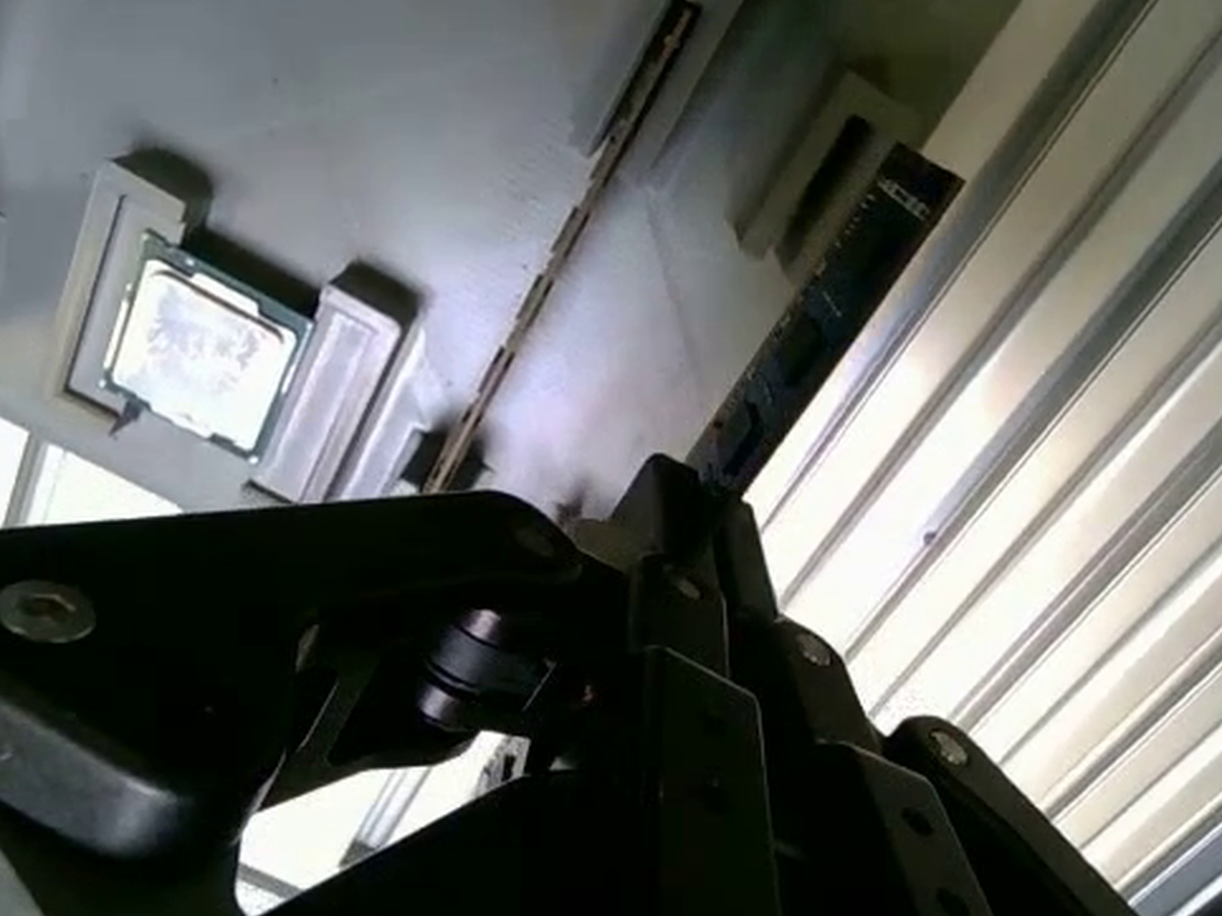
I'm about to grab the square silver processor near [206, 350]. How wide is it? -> 0.036 metres.
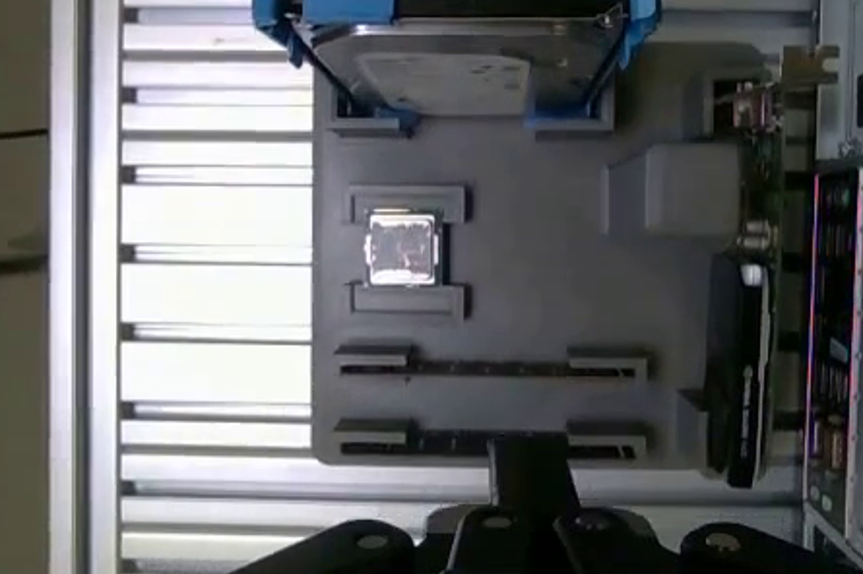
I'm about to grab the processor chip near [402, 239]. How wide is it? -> 0.033 metres.
